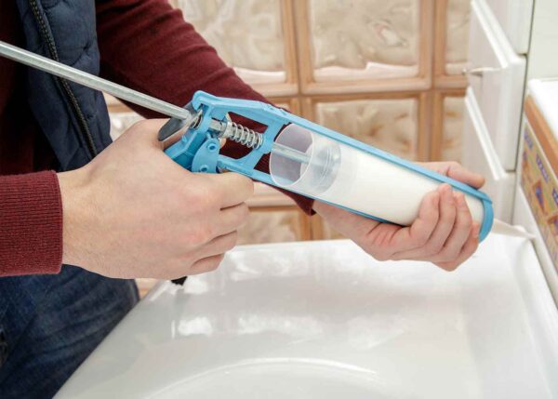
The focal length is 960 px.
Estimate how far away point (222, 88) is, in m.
1.055
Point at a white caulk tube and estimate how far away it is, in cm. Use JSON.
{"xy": [363, 179], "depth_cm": 89.7}
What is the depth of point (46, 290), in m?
1.079
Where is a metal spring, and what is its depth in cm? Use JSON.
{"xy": [243, 135], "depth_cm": 82.9}
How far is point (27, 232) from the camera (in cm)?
79.7
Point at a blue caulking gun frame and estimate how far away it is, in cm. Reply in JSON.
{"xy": [261, 144], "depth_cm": 85.3}
